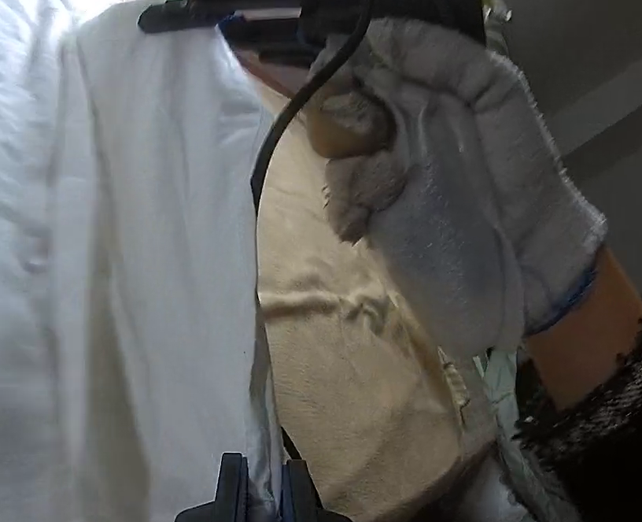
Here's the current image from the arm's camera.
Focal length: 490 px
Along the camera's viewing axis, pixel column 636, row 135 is forty-eight inches out.
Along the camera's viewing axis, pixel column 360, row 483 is eleven inches out.
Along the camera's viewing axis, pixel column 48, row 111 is eight inches out.
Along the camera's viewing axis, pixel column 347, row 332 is fifteen inches out.
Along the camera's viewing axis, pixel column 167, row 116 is eight inches out.
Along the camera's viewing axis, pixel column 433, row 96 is seven inches out.
